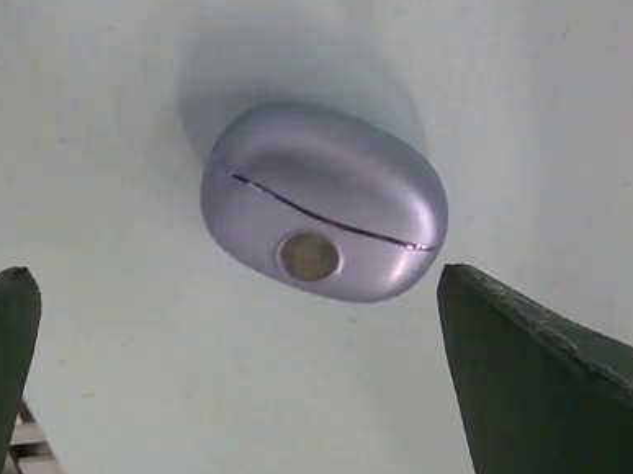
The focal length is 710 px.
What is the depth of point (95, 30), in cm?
18.5
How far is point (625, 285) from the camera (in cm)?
19.9
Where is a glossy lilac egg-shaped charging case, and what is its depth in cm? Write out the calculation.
Pixel: (323, 196)
Endpoints: (208, 159), (441, 246)
Size in pixels = √((441 − 208)² + (246 − 159)²) = 249 px
Real size ≈ 6.4 cm
Distance from the camera = focal length × real size ÷ size in pixels = 710 × 6.4 ÷ 249 = 18.2 cm
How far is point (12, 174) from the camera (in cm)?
20.9
